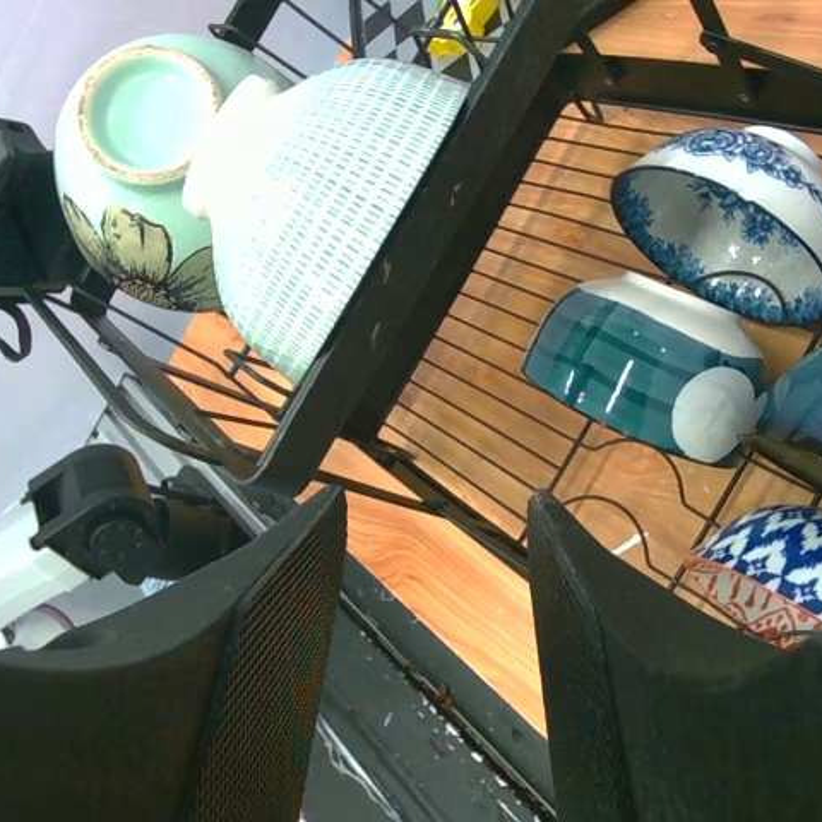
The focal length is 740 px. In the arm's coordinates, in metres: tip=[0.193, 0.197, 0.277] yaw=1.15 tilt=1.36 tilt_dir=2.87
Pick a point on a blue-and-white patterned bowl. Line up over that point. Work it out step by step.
Blue-and-white patterned bowl: pixel (730, 223)
Where the gripper would land: (783, 648)
Offset right in the image ~ 0.020 m (as if seen from straight overhead; perspective puts the point's pixel left of the landing spot)
Offset up in the image ~ 0.214 m
Image right, in the arm's axes = (cos(yaw), sin(yaw)) = (cos(1.15), sin(1.15)) = (0.408, 0.913)
Image up, in the arm's axes = (-sin(yaw), cos(yaw)) = (-0.913, 0.408)
Move = offset right * image right + offset up * image up = 0.020 * (0.408, 0.913) + 0.214 * (-0.913, 0.408) = (-0.187, 0.106) m
New position = tip + move = (0.193, 0.197) + (-0.187, 0.106) = (0.006, 0.303) m
Length of the move = sqrt((-0.187)**2 + 0.106**2) = 0.215 m
Lined up before moving (within 0.02 m)? 0.215 >= 0.02, so no
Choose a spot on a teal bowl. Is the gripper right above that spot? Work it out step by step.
Teal bowl: pixel (146, 98)
Where the gripper would land: (783, 648)
Offset right in the image ~ -0.125 m
Offset up in the image ~ 0.175 m
Image right, in the arm's axes = (cos(yaw), sin(yaw)) = (cos(1.15), sin(1.15)) = (0.408, 0.913)
Image up, in the arm's axes = (-sin(yaw), cos(yaw)) = (-0.913, 0.408)
Move = offset right * image right + offset up * image up = -0.125 * (0.408, 0.913) + 0.175 * (-0.913, 0.408) = (-0.211, -0.043) m
New position = tip + move = (0.193, 0.197) + (-0.211, -0.043) = (-0.018, 0.154) m
Length of the move = sqrt((-0.211)**2 + (-0.043)**2) = 0.215 m
Lined up (within 0.02 m)? 0.215 >= 0.02, so no
